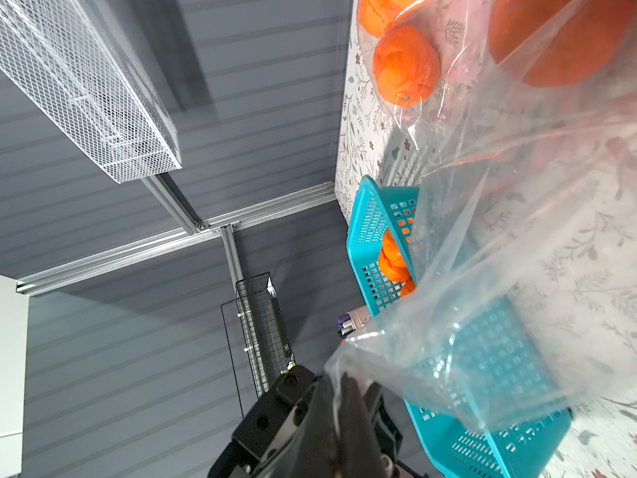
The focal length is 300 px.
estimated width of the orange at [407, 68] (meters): 0.07
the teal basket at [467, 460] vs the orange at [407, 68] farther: teal basket
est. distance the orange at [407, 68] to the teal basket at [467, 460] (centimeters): 46
